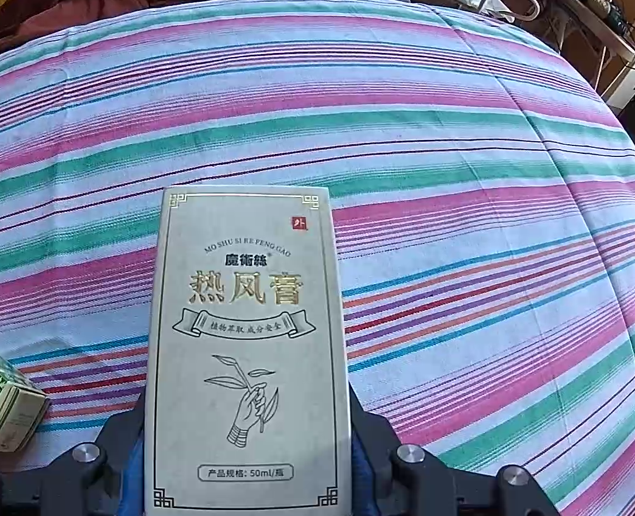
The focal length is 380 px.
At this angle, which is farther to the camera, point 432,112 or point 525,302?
point 432,112

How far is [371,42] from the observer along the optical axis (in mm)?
251

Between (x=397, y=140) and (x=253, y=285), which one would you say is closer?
(x=253, y=285)

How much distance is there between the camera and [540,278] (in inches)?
7.33

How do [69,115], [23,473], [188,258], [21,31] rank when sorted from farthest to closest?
[21,31], [69,115], [188,258], [23,473]

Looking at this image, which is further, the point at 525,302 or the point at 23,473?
the point at 525,302

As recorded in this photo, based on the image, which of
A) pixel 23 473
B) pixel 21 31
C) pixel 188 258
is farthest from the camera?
pixel 21 31

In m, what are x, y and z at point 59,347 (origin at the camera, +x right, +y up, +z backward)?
(-0.104, -0.036, -0.123)

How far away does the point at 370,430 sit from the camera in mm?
88

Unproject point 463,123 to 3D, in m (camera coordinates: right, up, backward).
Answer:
(0.101, 0.090, -0.228)

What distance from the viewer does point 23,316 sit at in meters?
0.124

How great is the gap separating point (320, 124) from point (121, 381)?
0.163m

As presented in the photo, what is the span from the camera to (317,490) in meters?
0.076

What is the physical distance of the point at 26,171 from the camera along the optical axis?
153 millimetres

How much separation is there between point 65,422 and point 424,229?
0.184 metres

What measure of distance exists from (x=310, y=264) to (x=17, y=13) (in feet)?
1.469

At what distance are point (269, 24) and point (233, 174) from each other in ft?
0.493

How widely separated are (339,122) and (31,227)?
17.3 cm

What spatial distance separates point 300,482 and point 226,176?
14.0cm

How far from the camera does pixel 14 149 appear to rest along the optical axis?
158 millimetres

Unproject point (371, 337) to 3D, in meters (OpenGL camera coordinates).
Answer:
(0.023, -0.033, -0.153)

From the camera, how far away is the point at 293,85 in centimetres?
21.1

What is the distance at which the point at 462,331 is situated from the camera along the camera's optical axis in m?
0.162
